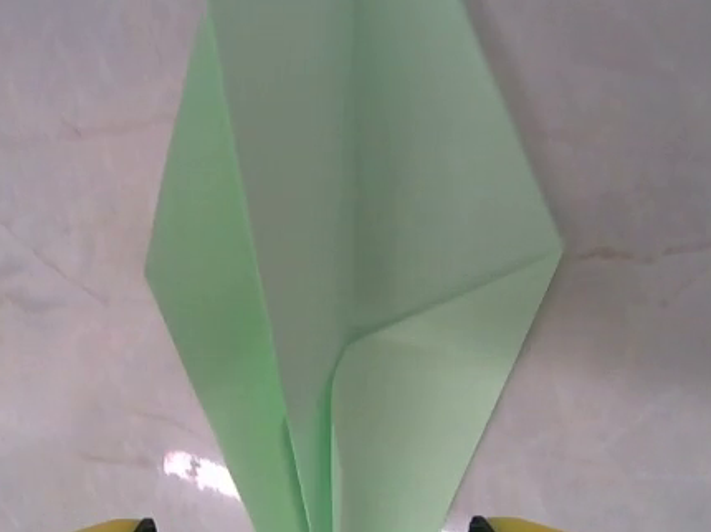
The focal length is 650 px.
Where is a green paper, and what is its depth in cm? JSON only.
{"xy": [354, 253], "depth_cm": 16.6}
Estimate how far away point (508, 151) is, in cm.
15.0
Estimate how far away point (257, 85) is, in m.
0.172
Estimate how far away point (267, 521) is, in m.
0.181
